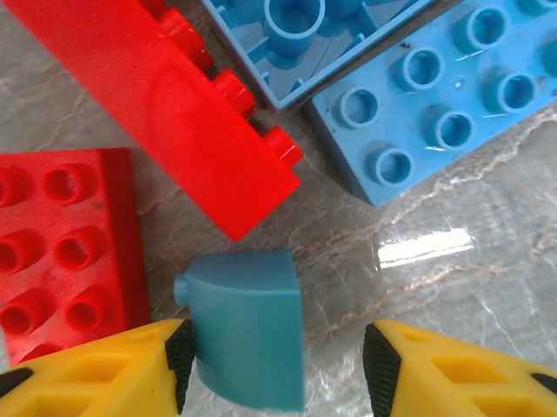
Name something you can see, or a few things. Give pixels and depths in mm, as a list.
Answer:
- rounded brick [248,340]: 78 mm

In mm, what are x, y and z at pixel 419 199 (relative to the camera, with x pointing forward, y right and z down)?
(104, 45, -3)

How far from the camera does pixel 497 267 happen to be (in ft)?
0.359

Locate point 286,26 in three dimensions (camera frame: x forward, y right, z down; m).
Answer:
(0.086, 0.003, -0.046)

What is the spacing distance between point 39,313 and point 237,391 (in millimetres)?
53

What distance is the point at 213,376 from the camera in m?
0.086

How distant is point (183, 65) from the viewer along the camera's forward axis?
6.5 centimetres

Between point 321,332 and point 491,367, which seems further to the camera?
point 321,332

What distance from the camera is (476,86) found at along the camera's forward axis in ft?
0.262

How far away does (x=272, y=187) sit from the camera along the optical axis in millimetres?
71

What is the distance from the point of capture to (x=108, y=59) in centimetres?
6.5

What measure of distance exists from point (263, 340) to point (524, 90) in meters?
0.083

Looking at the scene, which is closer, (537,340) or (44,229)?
(44,229)

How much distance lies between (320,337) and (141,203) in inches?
2.78

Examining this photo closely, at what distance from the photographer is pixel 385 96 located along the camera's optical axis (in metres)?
0.079

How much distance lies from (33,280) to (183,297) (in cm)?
3.7

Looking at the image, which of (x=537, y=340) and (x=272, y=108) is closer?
(x=272, y=108)

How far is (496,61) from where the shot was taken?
7.9 cm
